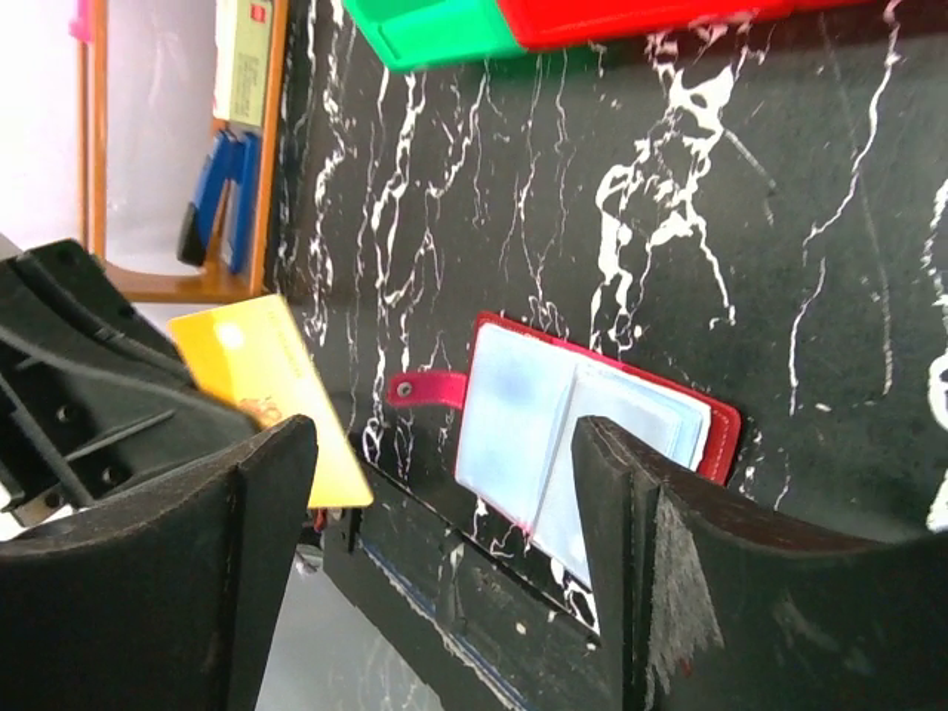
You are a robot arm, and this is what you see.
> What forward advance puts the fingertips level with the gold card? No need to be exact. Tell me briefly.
Approx. 49 millimetres.
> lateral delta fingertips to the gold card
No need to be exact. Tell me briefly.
Just about 71 millimetres to the left.
